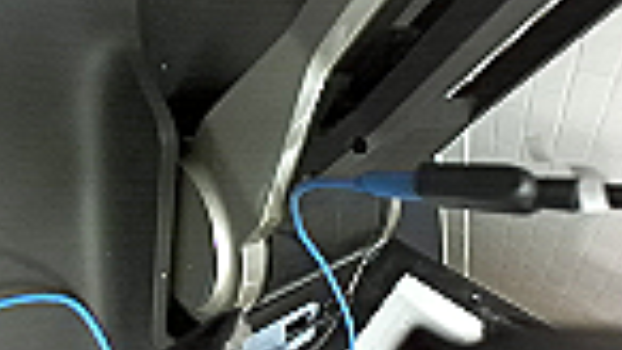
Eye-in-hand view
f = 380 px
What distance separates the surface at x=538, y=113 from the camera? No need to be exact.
38 in
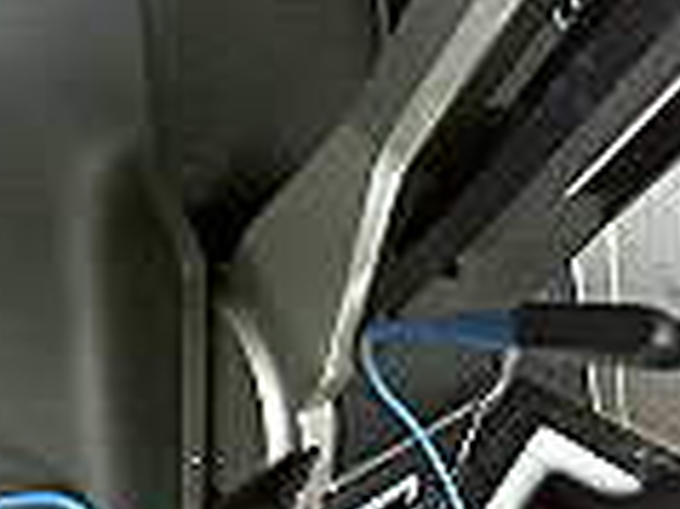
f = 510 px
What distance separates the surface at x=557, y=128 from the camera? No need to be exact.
6 in
